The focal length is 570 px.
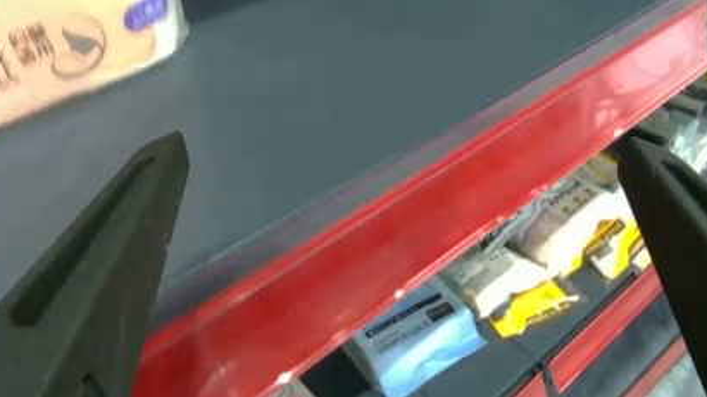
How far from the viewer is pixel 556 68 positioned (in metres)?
0.241

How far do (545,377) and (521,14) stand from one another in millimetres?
427

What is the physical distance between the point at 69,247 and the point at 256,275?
0.089 m

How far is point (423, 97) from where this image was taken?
0.231 metres

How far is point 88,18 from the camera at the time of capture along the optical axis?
22.1 centimetres

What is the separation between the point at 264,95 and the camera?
0.236 m

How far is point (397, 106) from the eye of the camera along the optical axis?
0.227m

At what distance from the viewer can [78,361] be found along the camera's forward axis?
7.9 cm

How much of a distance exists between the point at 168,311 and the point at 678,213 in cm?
13.4

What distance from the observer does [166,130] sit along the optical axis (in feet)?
0.731

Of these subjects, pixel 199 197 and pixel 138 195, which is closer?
pixel 138 195

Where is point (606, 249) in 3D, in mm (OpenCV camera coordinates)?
(288, 57, 645)

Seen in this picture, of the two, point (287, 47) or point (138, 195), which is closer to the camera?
point (138, 195)

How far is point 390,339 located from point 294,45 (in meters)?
0.363

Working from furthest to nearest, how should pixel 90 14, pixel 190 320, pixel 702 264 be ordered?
1. pixel 90 14
2. pixel 190 320
3. pixel 702 264

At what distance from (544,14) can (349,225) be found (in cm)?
16.2

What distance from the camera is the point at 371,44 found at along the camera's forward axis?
0.262m

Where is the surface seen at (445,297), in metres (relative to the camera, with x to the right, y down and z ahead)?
(0.094, 0.100, 0.585)

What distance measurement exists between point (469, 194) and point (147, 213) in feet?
0.470

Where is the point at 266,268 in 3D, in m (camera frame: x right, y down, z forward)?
(-0.027, 0.021, 0.180)

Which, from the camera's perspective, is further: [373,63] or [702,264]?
[373,63]

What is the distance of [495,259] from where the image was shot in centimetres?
61.8

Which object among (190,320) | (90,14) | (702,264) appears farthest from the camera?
(90,14)
